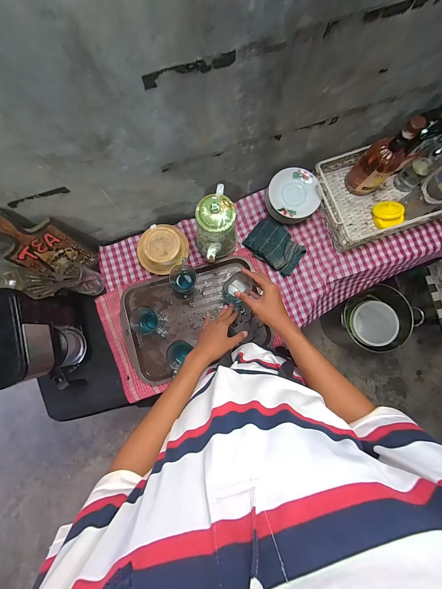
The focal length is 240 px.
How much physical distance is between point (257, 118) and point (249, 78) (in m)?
0.09

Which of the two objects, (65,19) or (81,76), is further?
(81,76)

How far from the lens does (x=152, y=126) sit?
435 millimetres

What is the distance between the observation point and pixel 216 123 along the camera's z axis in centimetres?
48.1

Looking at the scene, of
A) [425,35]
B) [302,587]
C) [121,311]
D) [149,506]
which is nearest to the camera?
[302,587]

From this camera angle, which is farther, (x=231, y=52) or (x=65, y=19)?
(x=231, y=52)

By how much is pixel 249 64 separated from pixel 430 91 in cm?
51.4

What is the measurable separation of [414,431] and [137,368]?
24.79 inches

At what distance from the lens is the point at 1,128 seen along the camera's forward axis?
14.33 inches

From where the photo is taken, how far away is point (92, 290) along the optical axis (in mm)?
725

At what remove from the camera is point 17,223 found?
55.0 centimetres

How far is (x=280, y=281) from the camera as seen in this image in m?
0.75

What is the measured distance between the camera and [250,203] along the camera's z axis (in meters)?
0.77

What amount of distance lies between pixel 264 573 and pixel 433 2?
2.449 feet

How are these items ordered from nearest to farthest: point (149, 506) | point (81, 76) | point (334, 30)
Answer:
1. point (149, 506)
2. point (81, 76)
3. point (334, 30)

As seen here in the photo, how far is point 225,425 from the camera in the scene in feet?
0.86

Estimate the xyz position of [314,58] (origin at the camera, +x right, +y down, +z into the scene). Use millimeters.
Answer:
(162, -408, 415)

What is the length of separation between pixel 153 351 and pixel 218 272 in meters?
0.31

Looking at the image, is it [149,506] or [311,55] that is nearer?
[149,506]

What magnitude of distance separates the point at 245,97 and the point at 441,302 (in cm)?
118.6

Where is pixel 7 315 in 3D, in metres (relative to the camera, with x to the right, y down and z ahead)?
(-0.432, 0.042, 0.485)

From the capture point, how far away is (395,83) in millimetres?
521

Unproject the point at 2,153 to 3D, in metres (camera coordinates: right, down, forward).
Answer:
(-0.362, -0.235, 0.397)
